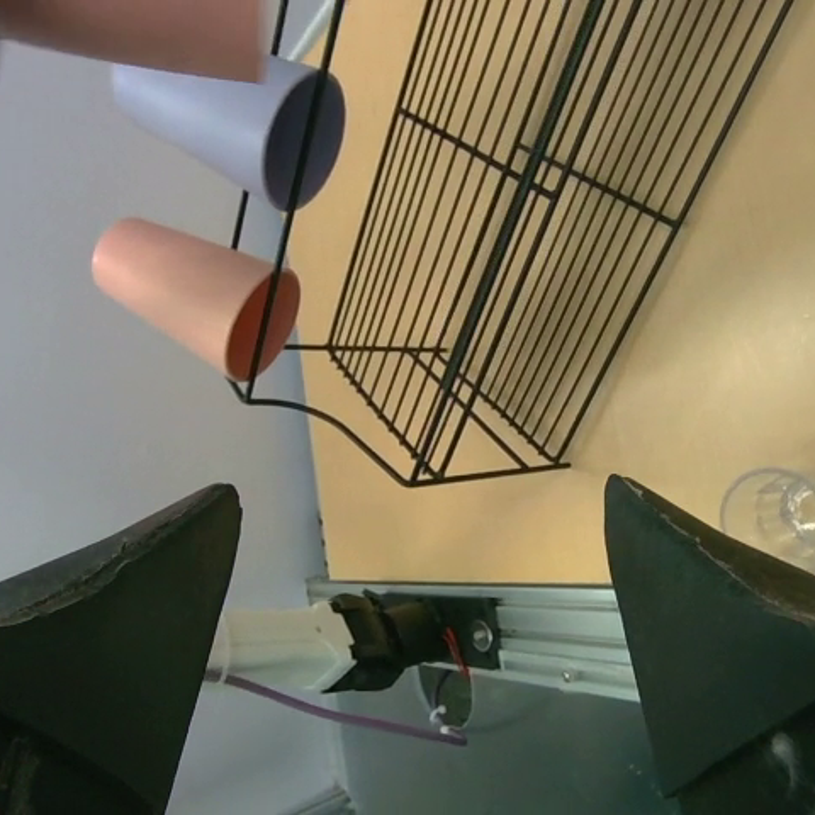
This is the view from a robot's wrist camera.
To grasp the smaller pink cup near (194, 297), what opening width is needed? 6.9 centimetres
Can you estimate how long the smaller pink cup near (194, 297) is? 13.9 centimetres
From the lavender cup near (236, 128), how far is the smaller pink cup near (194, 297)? 11.1 centimetres
